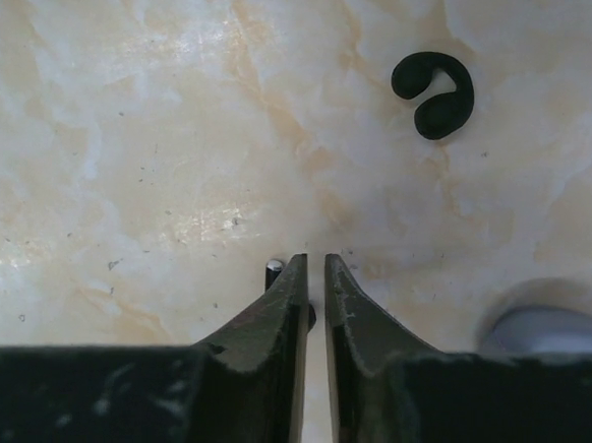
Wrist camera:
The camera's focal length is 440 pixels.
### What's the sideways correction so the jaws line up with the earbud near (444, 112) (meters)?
About 0.039 meters right, I think.

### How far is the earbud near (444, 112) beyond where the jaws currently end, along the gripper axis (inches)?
Roughly 1.0 inches.

